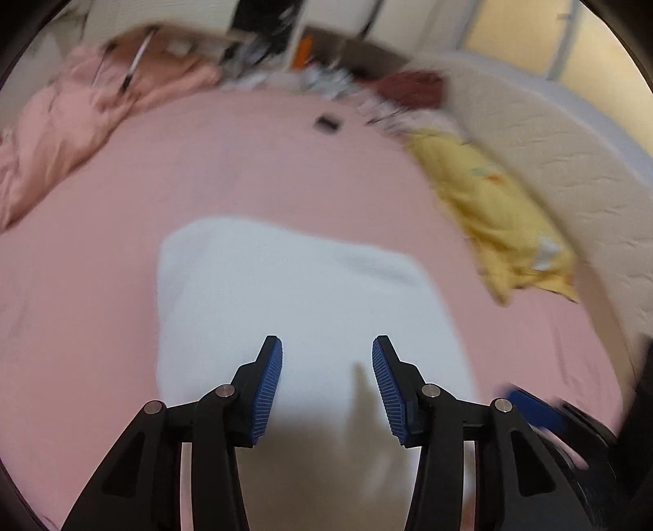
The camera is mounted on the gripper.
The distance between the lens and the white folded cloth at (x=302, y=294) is 0.168m.
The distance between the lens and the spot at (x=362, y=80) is 1.147m.
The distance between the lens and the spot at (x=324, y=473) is 0.096m.
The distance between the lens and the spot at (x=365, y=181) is 0.453m.
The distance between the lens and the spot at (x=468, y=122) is 0.762m.
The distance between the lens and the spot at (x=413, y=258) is 0.346m.
